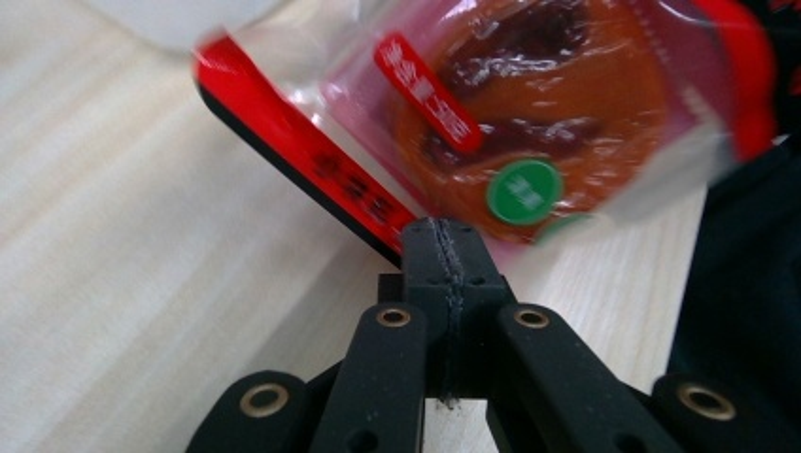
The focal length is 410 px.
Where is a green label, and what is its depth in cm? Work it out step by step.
Position in the image: (524, 193)
Endpoints: (504, 220), (544, 163)
Size in the image = √((544 − 504)² + (220 − 163)²) = 70 px
True size ≈ 1.9 cm
Distance = focal length × true size ÷ size in the image = 410 × 1.9 ÷ 70 = 11.1 cm
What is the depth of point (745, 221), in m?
0.259
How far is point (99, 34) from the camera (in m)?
0.143
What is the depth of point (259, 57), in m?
0.154
